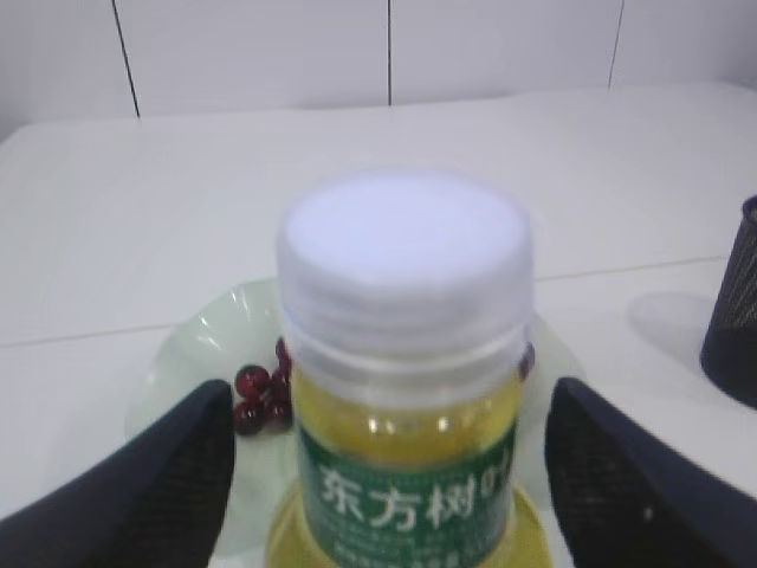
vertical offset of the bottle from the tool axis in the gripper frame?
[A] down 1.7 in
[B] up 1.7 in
[B] up 1.7 in
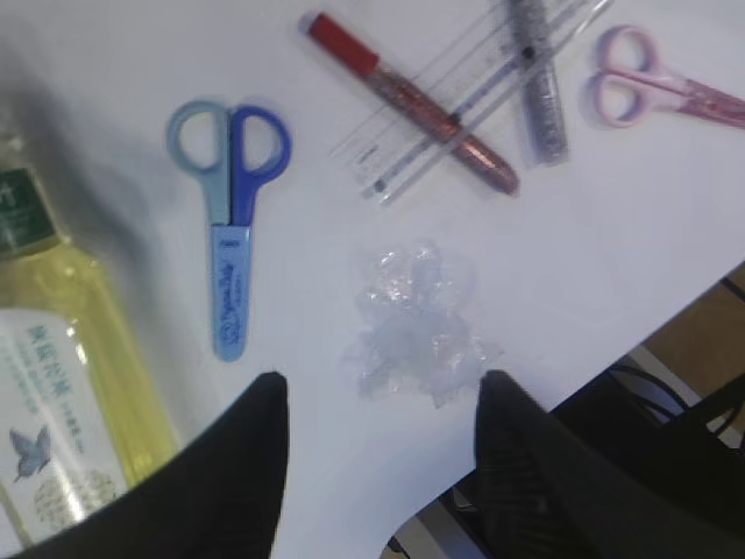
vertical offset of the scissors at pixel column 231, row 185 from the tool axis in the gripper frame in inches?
up 0.4 in
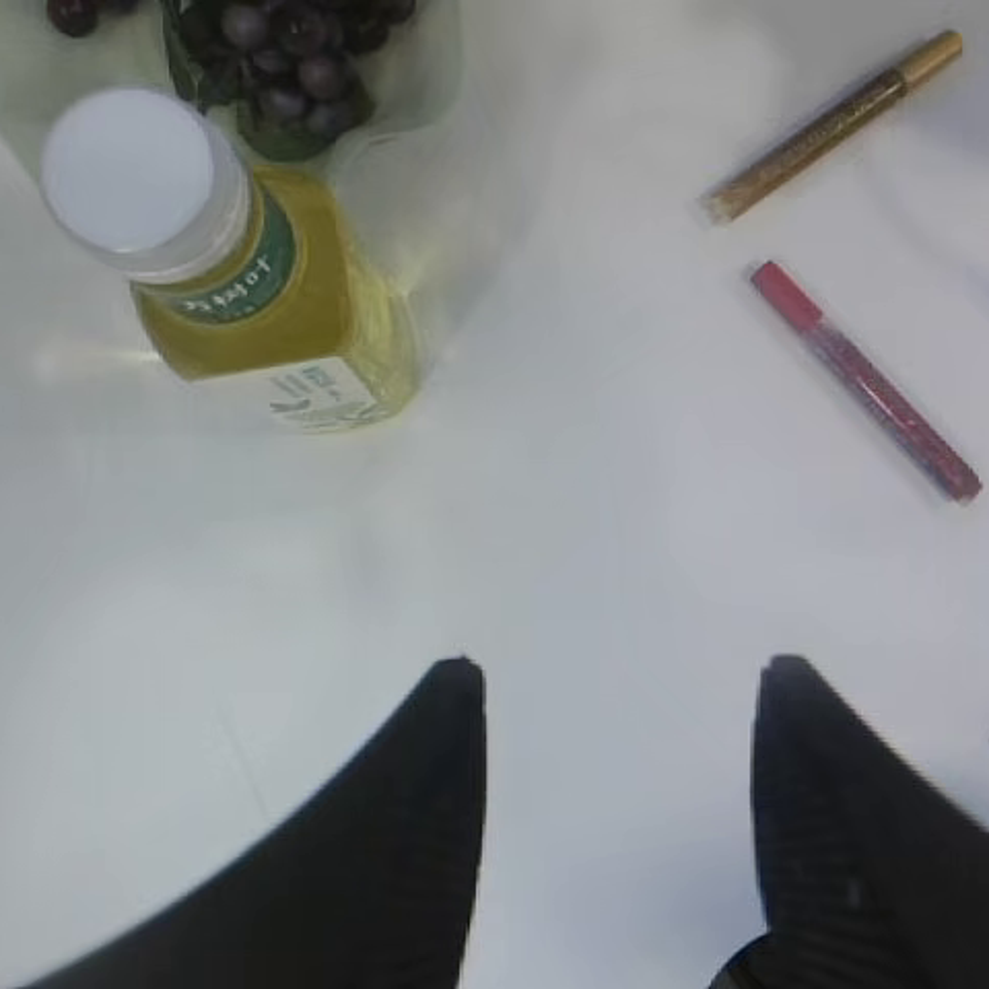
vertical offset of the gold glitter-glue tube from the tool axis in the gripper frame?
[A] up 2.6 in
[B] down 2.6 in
[A] up 2.6 in
